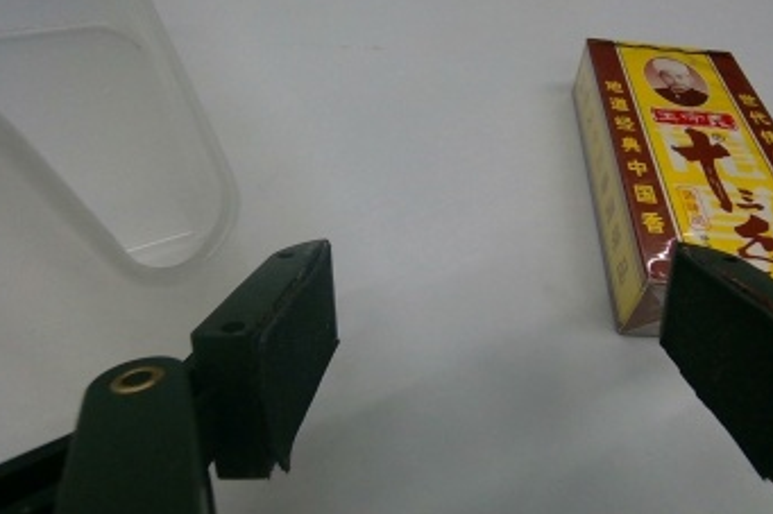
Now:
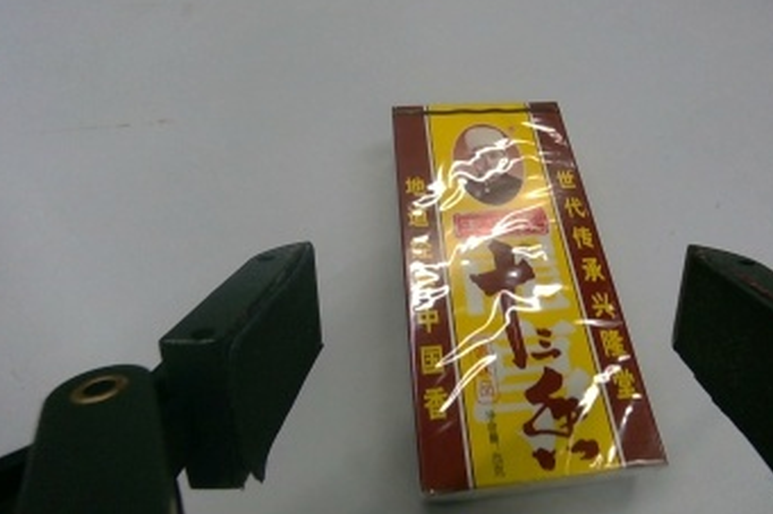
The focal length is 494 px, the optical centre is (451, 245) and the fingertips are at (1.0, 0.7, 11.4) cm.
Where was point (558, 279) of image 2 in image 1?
[753, 160]
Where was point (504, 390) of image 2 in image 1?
[714, 223]
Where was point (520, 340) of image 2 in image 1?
[724, 193]
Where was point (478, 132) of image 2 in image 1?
[663, 61]
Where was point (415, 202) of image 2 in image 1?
[615, 96]
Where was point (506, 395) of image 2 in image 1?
[717, 227]
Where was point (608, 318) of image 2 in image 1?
out of view
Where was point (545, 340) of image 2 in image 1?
[747, 197]
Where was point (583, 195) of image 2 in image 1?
[765, 111]
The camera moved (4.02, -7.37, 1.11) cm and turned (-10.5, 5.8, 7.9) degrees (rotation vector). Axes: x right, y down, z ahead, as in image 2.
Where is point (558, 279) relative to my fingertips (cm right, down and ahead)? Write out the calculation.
In image 1: (753, 160)
Lens distortion: small
Corrected for the turn = (753, 160) rotated by (10.5, -5.8, -7.9) degrees = (682, 32)
Disparity in y = 32 − 279 = -247 px
Pixels from centre = 32 − 245 = -213 px
Depth = (focal length × move down − pixels from centre × move ahead) ÷ disparity = (494 × (-7.37) − (-213) × 1.11) ÷ (-247) = (-3640.78 − (-236.43)) ÷ (-247) = -3404.35 ÷ (-247) = 13.8 cm
Right of the camera = (x − centre x) × depth ÷ focal length = (558 − 451) × 13.8 ÷ 494 = 3.0 cm
Down from the camera = (y − centre y) × depth ÷ focal length = (279 − 245) × 13.8 ÷ 494 = 0.9 cm
Offset = (right, down, depth) − fingertips = (3.0, 0.9, 13.8) − (1.0, 0.7, 11.4) = (2.0, 0.2, 2.4) cm
Is that point where the fingertips would close? no
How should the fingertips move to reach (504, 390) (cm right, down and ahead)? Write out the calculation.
In image 1: (714, 223)
Lens distortion: small
Corrected for the turn = (714, 223) rotated by (10.5, -5.8, -7.9) degrees = (648, 101)
Disparity in y = 101 − 390 = -289 px
Pixels from centre = 101 − 245 = -144 px
Depth = (focal length × move down − pixels from centre × move ahead) ÷ disparity = (494 × (-7.37) − (-144) × 1.11) ÷ (-289) = (-3640.78 − (-159.84)) ÷ (-289) = -3480.94 ÷ (-289) = 12.0 cm
Right of the camera = (x − centre x) × depth ÷ focal length = (504 − 451) × 12.0 ÷ 494 = 1.3 cm
Down from the camera = (y − centre y) × depth ÷ focal length = (390 − 245) × 12.0 ÷ 494 = 3.5 cm
Offset = (right, down, depth) − fingertips = (1.3, 3.5, 12.0) − (1.0, 0.7, 11.4) = (0.3, 2.8, 0.6) cm
Is that point where the fingertips would close? no
